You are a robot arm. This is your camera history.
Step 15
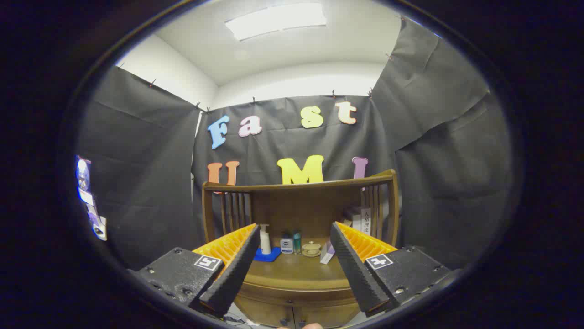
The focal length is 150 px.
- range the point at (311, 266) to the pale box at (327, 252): 0.095 m
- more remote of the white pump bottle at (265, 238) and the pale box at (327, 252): The white pump bottle
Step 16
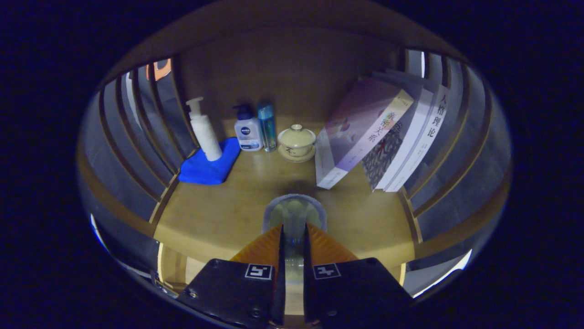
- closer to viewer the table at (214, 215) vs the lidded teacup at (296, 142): The table
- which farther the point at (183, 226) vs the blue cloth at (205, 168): The blue cloth at (205, 168)
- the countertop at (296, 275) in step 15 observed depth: 0.401 m
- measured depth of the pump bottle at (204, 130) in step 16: 0.269 m
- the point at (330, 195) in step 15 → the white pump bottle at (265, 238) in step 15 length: 0.381 m
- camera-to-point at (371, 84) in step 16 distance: 0.183 m
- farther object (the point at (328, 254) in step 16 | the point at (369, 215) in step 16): The point at (369, 215) in step 16
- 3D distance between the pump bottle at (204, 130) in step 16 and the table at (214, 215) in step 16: 0.206 m
